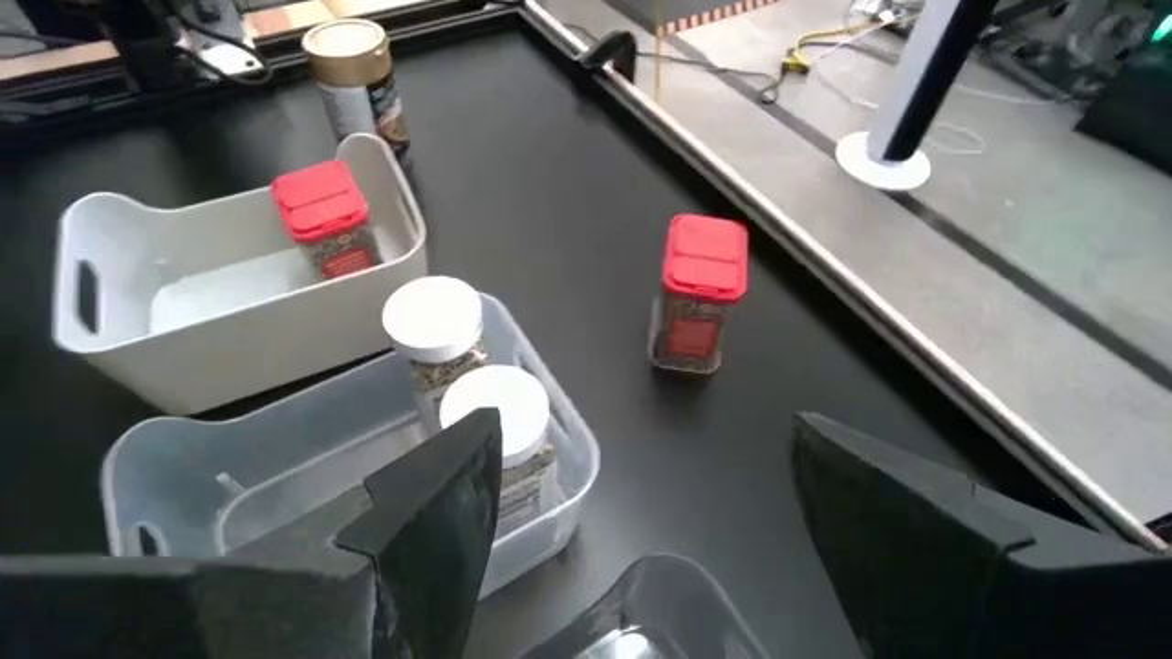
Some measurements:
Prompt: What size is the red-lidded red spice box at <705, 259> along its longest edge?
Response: 9.9 centimetres

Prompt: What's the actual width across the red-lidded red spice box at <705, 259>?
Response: 4.3 centimetres

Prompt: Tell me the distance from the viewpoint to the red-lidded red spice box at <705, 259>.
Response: 35.0 centimetres

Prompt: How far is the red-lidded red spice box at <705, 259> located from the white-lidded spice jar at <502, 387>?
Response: 15.6 centimetres

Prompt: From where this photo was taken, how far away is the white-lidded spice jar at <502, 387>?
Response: 25.7 centimetres

